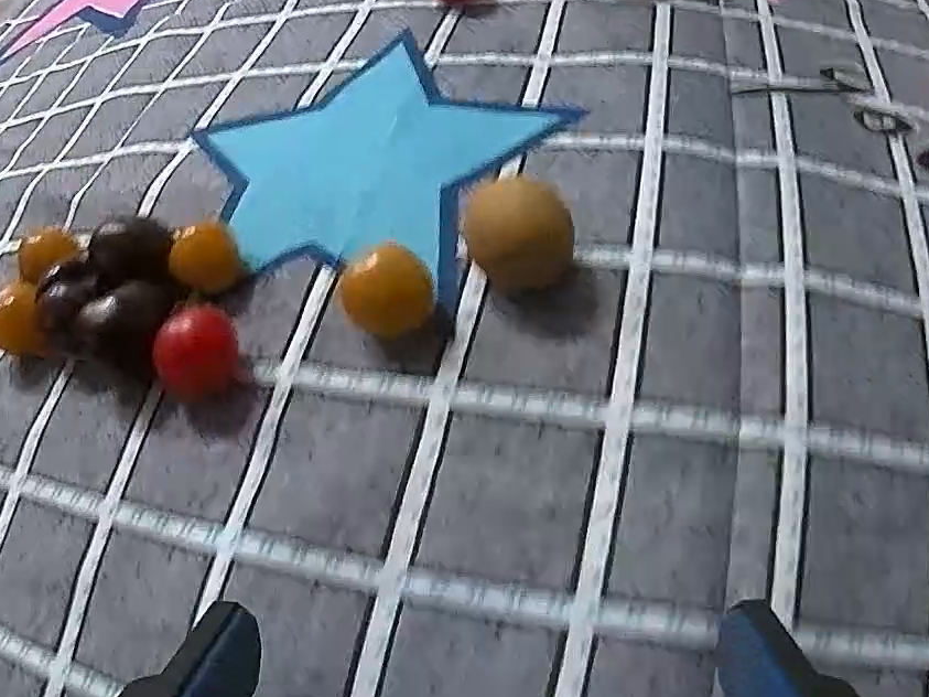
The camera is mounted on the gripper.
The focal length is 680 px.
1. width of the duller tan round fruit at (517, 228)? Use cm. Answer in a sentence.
The real-world width of the duller tan round fruit at (517, 228) is close to 2.4 cm.
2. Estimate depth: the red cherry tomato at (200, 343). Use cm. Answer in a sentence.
The estimated depth of the red cherry tomato at (200, 343) from the camera is 14.8 cm.
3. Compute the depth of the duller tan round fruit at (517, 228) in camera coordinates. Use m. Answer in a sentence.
Relative to the camera, the duller tan round fruit at (517, 228) sits at a depth of 0.144 m.
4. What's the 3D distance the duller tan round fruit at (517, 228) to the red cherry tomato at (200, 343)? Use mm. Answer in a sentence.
The direct distance between the duller tan round fruit at (517, 228) and the red cherry tomato at (200, 343) works out to 77 mm.
